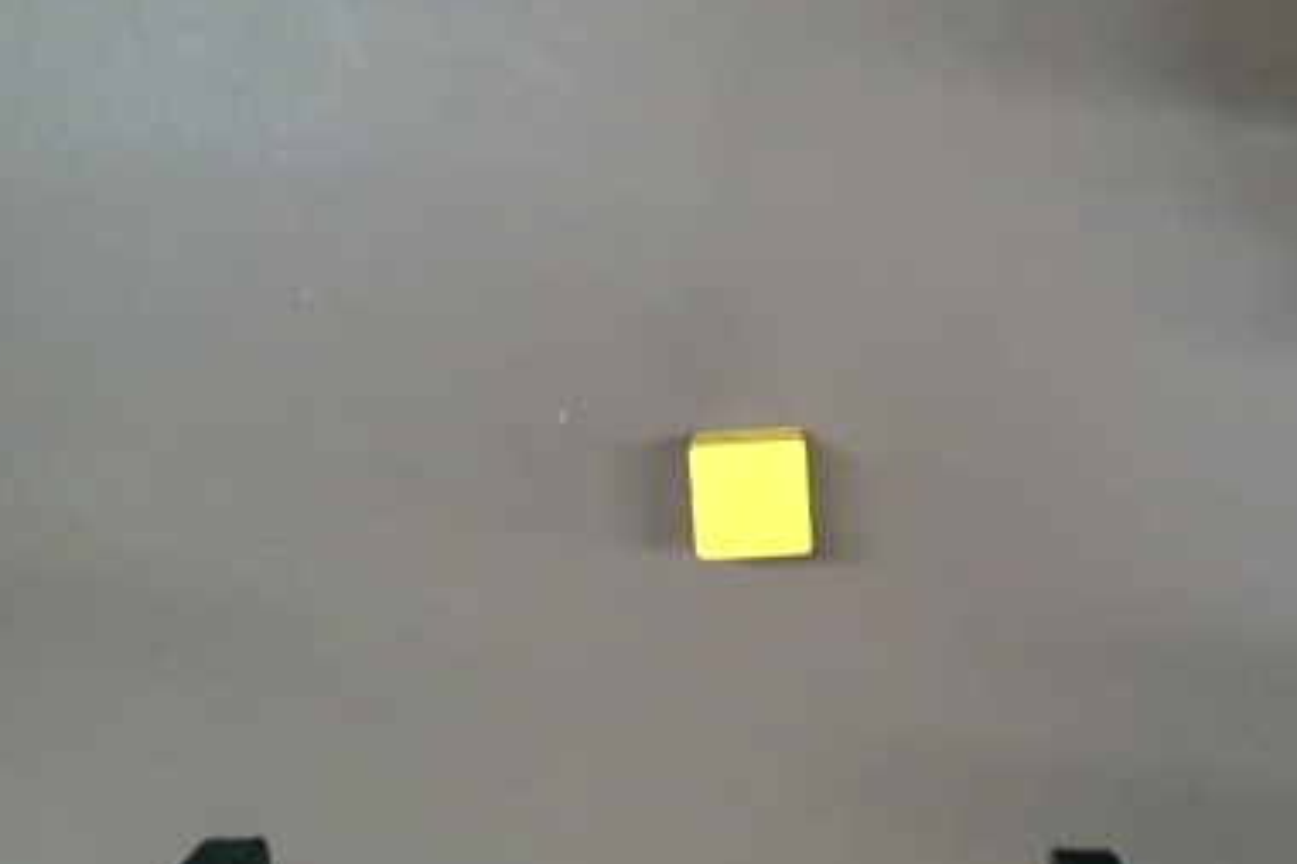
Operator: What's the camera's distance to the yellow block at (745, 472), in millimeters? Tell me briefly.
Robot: The yellow block at (745, 472) appears at a camera distance of 562 millimeters.
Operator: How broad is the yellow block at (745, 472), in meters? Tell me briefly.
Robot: A grasp on the yellow block at (745, 472) requires a jaw opening of about 0.049 meters.
